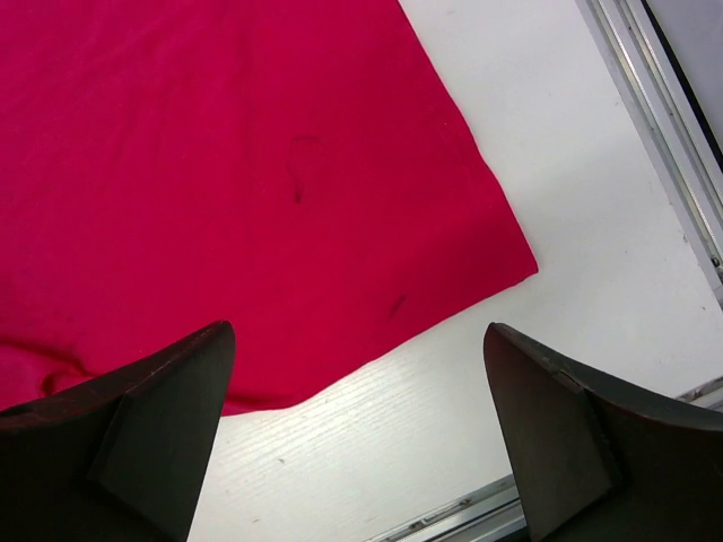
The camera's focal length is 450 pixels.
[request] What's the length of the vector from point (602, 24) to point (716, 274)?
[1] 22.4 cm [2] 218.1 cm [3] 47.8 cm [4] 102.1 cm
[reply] 1
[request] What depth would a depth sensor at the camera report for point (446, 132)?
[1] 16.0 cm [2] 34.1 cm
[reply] 2
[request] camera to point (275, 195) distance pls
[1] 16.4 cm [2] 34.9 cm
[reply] 2
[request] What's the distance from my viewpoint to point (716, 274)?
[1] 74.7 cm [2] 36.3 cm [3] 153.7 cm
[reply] 2
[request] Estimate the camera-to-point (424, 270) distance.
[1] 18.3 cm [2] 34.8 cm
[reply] 2
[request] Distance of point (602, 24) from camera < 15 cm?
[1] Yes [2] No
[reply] 2
